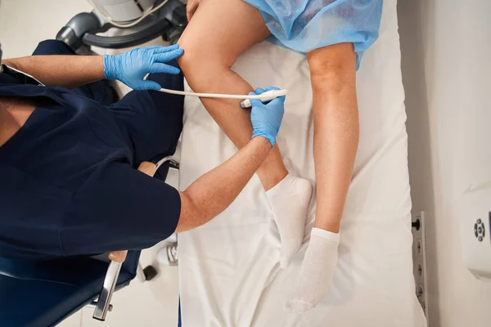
Query: Based on this photo, what's the distance between the blue latex glove @ (141, 65) and the white sock @ (290, 213) in m? Digits only.
Result: 0.463
Query: How wide is the white sock @ (290, 213), so I know how far to open the claw in m? Digits only.
Result: 0.074
Query: For a two-finger grasp, how wide is the blue latex glove @ (141, 65) in m? Digits only.
Result: 0.093
Query: please estimate depth for the blue latex glove @ (141, 65)
I need it in m. Digits only.
Result: 1.156
